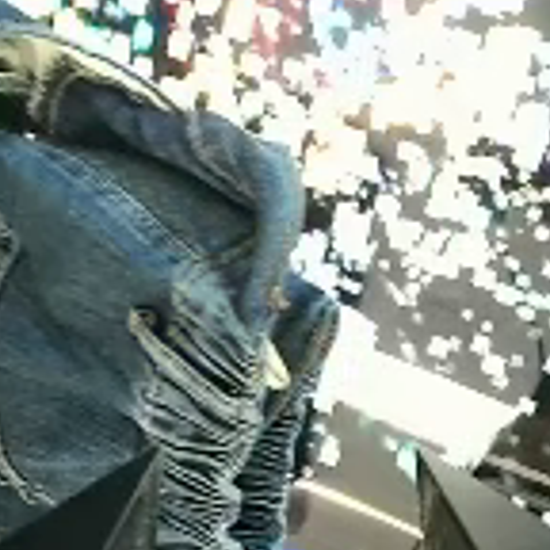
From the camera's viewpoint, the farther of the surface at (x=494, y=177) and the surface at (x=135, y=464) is the surface at (x=494, y=177).
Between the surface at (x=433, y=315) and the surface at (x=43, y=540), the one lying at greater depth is the surface at (x=433, y=315).
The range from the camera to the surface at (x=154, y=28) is 32.9 cm.
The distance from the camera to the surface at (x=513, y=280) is 31.1 cm.
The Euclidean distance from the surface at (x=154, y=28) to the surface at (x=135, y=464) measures 21.5 cm.
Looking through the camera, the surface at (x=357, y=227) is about 32.3 cm away.
